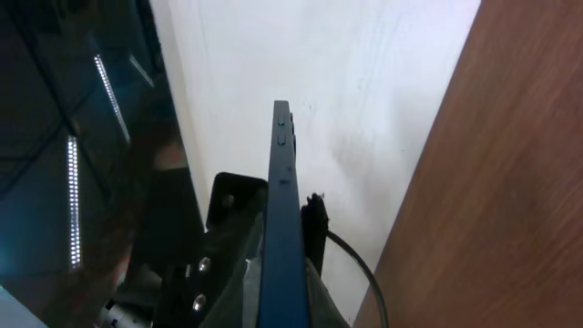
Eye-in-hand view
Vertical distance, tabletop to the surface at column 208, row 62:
33.0 centimeters
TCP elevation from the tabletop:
28.6 centimeters
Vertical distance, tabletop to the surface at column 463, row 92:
0.0 centimeters
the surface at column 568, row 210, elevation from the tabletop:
0.0 centimeters
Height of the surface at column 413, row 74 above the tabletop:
5.4 centimeters
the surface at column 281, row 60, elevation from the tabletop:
24.1 centimeters
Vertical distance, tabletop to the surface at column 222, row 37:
31.1 centimeters
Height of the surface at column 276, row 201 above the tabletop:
28.8 centimeters
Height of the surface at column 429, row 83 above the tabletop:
2.4 centimeters
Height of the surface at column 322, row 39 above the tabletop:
19.1 centimeters
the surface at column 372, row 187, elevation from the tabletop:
6.7 centimeters
